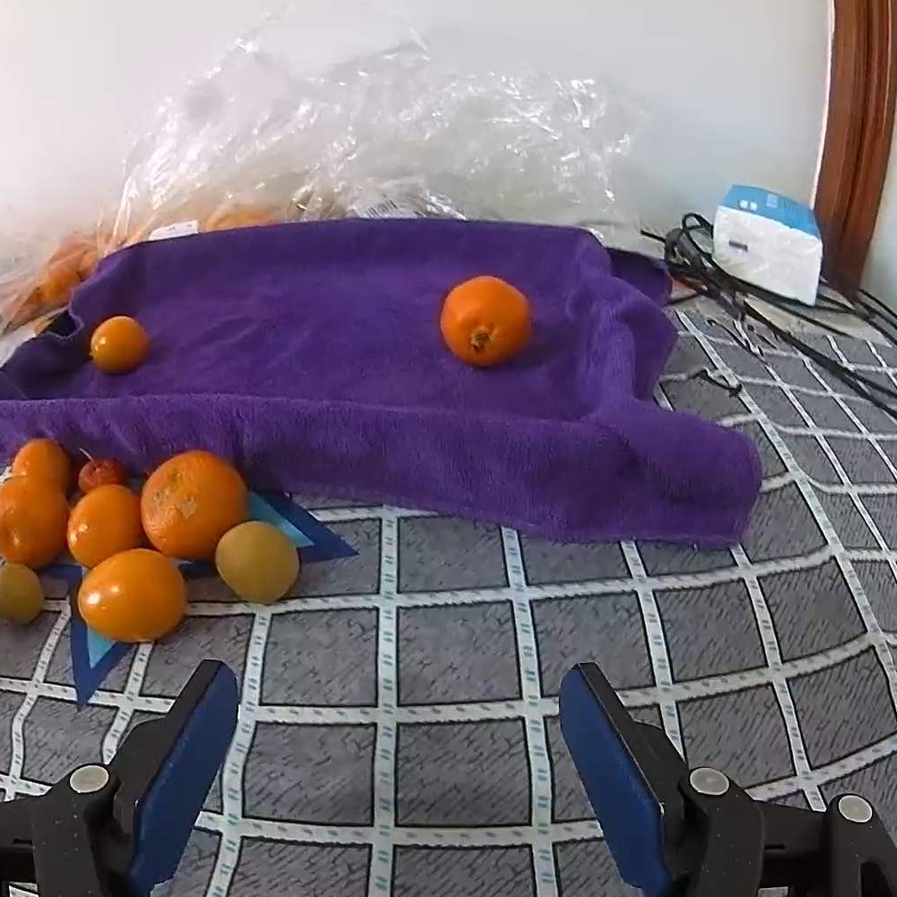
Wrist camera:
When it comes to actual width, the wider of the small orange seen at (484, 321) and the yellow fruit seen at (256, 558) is the small orange.
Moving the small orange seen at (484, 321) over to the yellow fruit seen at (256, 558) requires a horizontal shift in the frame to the left.
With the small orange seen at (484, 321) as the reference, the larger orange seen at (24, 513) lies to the left in the picture.
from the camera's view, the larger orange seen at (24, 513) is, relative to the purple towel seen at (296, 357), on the left.
